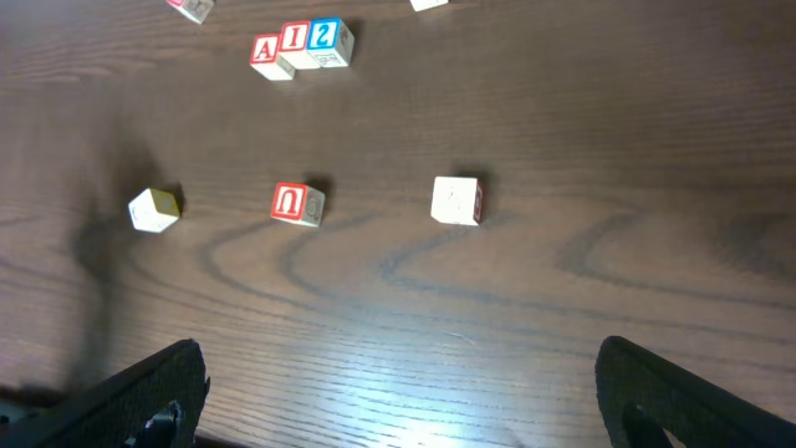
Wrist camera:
Would you mind estimating how wide the white cube @ (457,199) is?

around 3.4 cm

How far is the pale cube @ (330,47) from me, looking through this camera?

around 34.3 cm

Guess how far the white cube @ (457,199) is from the lens.

around 28.1 cm

